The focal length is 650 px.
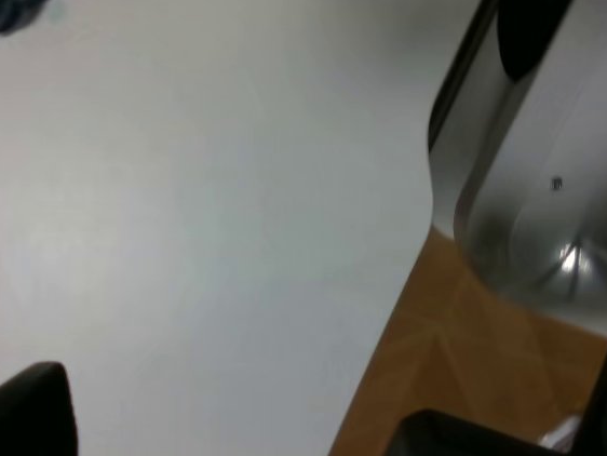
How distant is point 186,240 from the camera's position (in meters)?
0.273

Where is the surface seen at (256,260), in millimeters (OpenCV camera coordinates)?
(-20, 14, 275)

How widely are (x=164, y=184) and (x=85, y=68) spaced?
0.174 ft

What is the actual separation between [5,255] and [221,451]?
0.408ft

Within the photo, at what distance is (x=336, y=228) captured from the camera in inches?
10.63

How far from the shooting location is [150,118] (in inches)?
10.30

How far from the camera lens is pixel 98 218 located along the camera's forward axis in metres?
0.269

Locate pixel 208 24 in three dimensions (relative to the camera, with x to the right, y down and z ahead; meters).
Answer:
(-0.036, -0.077, 0.252)

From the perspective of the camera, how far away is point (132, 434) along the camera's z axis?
289mm

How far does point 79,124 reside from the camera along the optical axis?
0.261 meters

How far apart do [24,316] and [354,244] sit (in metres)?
0.140

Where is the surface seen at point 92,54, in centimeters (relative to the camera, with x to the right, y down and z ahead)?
(-8.1, -6.7, 25.6)

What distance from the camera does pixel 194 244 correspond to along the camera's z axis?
274 millimetres

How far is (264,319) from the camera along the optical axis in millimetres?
280

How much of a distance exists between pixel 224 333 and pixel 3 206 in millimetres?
103

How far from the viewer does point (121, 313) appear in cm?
27.6

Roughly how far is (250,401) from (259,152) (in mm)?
109
